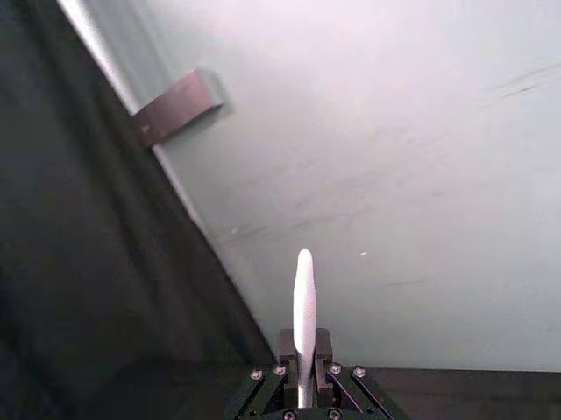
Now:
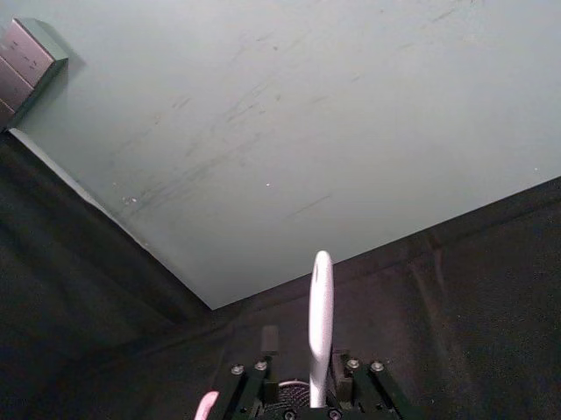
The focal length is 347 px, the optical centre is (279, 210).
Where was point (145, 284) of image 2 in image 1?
[221, 307]
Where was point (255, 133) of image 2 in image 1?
[366, 206]
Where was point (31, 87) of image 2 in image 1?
[185, 121]
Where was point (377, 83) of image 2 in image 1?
[502, 193]
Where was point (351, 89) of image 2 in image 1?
[473, 192]
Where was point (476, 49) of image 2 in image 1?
out of view
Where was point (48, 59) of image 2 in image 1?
[209, 102]
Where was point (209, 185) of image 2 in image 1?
[306, 238]
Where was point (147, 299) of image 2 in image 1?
[218, 321]
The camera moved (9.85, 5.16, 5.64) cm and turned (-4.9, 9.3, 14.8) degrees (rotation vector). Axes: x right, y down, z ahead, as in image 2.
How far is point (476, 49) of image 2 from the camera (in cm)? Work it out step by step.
Same point in image 1: out of view, so can't triangulate
Estimated depth ≈ 54.8 cm
